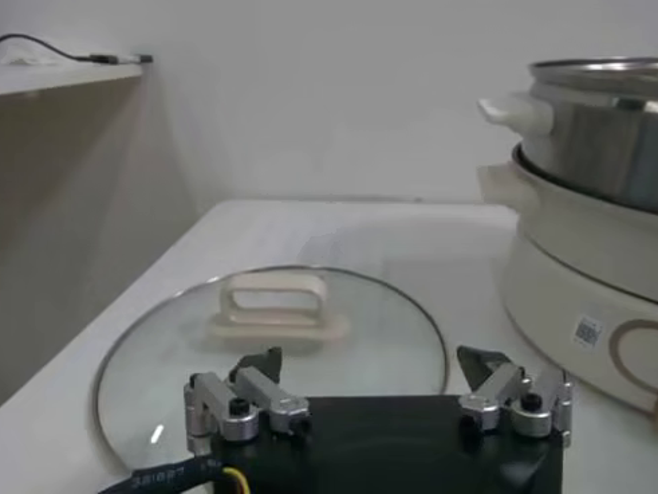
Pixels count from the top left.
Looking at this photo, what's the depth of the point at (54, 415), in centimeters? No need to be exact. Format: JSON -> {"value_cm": 32}
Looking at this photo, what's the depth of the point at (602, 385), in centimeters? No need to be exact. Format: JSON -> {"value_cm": 30}
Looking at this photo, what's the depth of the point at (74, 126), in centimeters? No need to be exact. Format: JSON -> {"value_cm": 72}
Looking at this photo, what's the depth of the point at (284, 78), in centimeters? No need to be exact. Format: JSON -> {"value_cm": 65}
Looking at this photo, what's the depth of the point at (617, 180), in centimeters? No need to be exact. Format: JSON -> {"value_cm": 26}
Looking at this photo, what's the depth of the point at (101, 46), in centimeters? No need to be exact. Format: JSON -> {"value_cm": 66}
